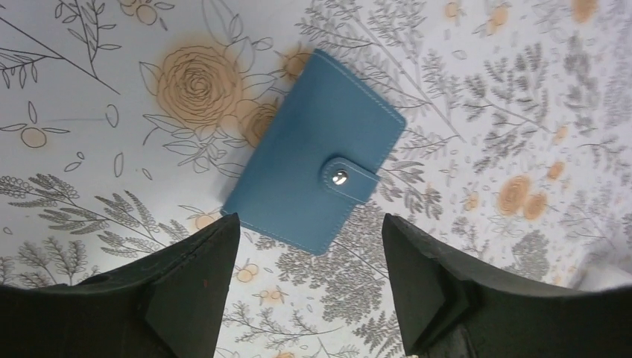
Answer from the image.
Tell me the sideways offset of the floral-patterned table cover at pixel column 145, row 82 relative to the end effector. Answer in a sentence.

Taken left-right from the claw, the floral-patterned table cover is located 81 millimetres left.

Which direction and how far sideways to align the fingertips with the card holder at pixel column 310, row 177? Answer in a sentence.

With respect to the gripper tips, the lateral displacement of the card holder is 2 millimetres left.

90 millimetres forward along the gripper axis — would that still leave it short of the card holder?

no

